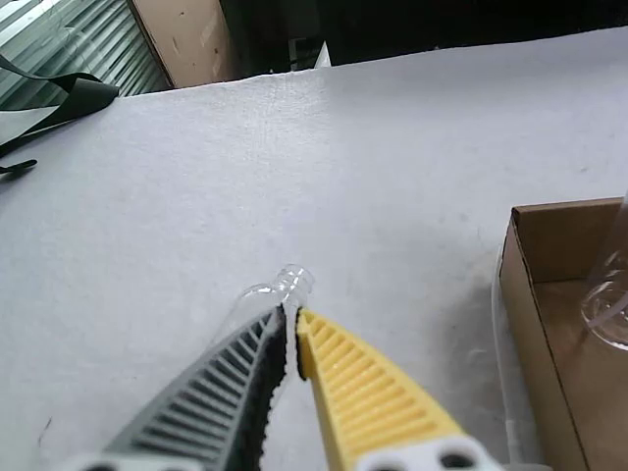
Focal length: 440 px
Looking at the table located at column 392, row 147 and the uncapped bottle located at column 256, row 297, the camera sits closer to the uncapped bottle.
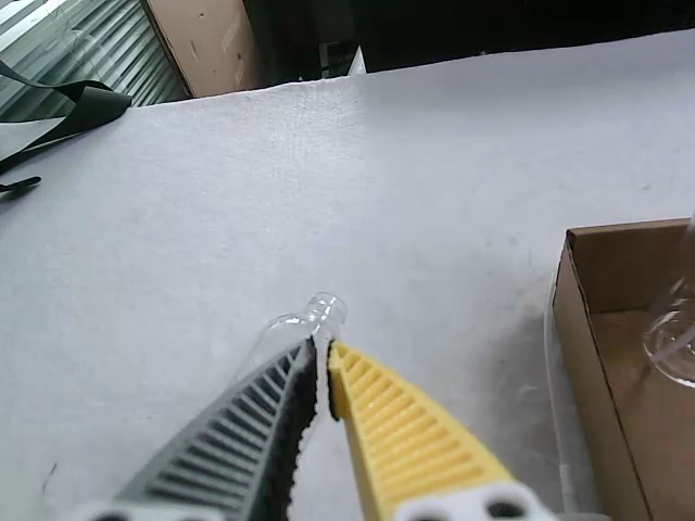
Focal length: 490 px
Looking at the uncapped bottle located at column 316, row 314 and pixel column 128, row 450, the camera sits closer to pixel column 128, row 450.
